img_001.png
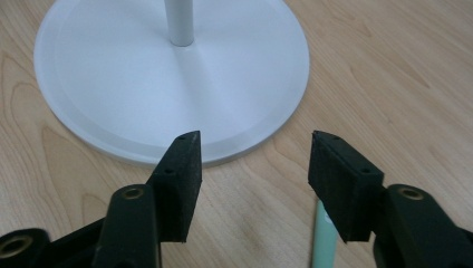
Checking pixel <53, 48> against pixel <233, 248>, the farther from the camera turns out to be pixel <53, 48>.
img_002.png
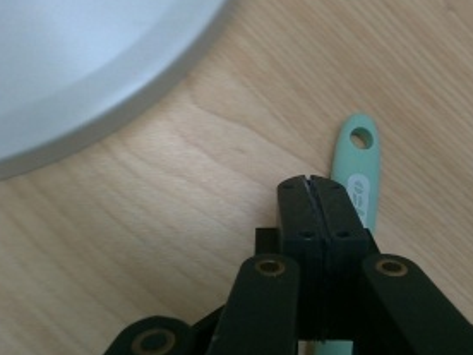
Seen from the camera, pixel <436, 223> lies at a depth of 11.5 centimeters.
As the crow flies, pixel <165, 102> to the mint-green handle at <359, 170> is 6.4 centimeters.
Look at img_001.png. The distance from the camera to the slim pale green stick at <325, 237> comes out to 15.2 centimeters.
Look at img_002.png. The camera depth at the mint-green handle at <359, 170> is 11.4 centimeters.
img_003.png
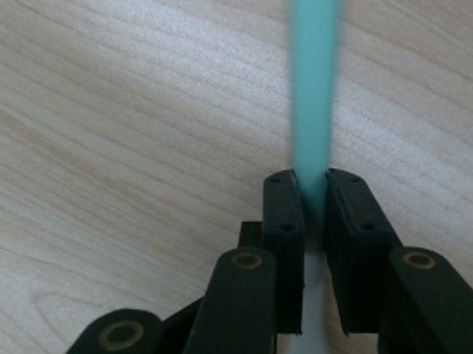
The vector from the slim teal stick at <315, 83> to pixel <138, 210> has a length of 6.5 centimeters.
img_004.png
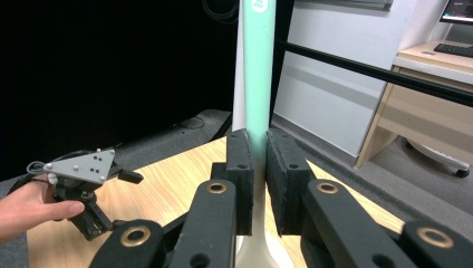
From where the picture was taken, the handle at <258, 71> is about 8.8 centimeters away.
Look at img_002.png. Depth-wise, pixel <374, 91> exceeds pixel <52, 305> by 2.1 centimeters.
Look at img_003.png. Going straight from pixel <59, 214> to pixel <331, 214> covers 8.4 centimeters.
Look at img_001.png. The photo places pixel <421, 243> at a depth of 5.0 centimeters.
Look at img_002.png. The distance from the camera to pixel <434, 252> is 11.3 centimeters.
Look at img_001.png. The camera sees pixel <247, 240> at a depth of 14.8 centimeters.
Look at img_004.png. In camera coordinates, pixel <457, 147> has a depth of 114.8 centimeters.
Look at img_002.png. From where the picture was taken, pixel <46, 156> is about 10.8 centimeters away.
